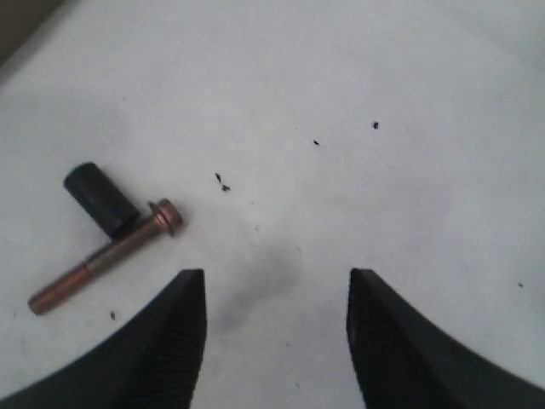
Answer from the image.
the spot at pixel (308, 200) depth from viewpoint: 22.8 centimetres
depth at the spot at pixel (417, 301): 22.3 centimetres
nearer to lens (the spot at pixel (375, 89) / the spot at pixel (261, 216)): the spot at pixel (261, 216)
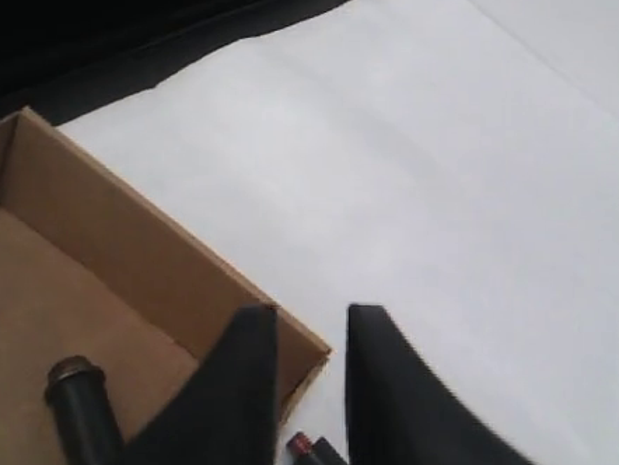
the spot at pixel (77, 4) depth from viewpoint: 34.8 centimetres
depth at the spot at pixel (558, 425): 33.9 centimetres
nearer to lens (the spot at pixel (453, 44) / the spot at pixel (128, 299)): the spot at pixel (128, 299)
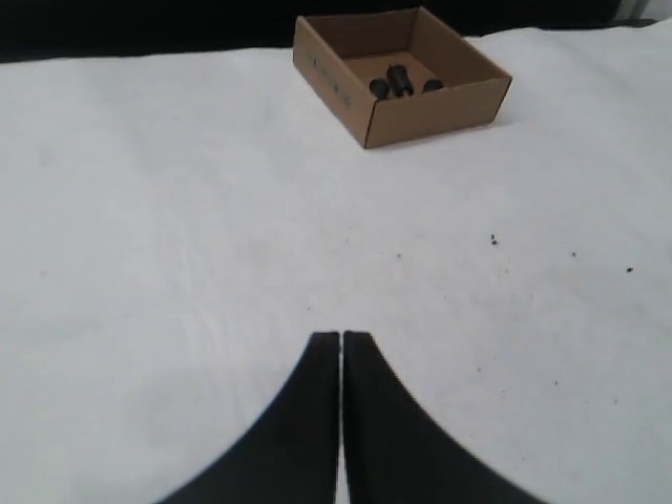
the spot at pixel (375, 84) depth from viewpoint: 50.3 centimetres
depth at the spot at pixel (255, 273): 32.9 centimetres
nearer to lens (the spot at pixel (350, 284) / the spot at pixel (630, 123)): the spot at pixel (350, 284)
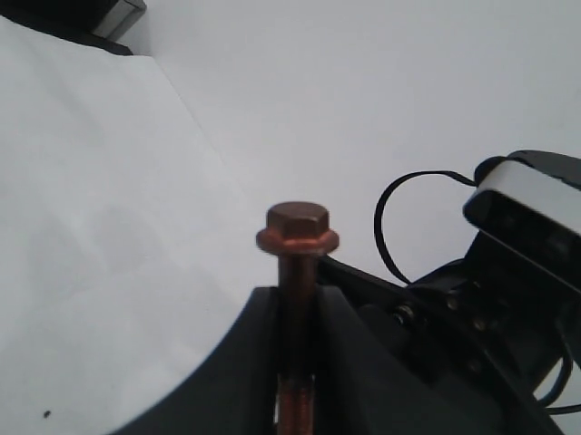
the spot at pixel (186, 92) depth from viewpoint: 71.8 centimetres
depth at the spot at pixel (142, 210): 46.2 centimetres
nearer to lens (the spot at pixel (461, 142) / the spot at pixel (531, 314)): the spot at pixel (531, 314)
